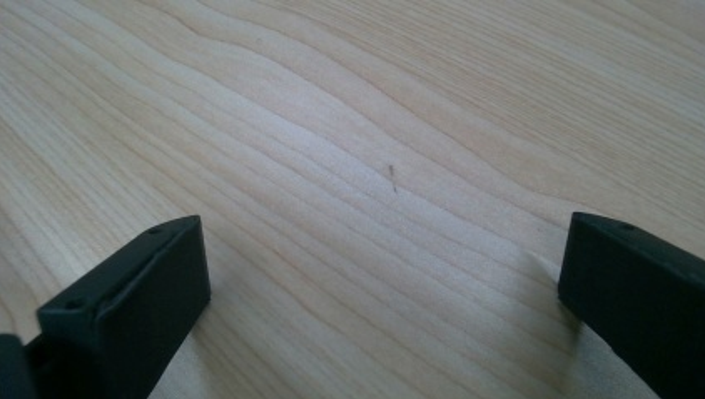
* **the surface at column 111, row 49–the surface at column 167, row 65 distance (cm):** 2.7
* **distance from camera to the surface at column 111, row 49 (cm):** 14.5
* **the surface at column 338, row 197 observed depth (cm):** 12.3
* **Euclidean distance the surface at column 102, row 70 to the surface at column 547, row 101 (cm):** 17.2
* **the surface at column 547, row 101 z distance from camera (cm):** 13.6
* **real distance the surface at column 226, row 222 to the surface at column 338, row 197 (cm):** 3.8
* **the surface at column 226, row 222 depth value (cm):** 12.0
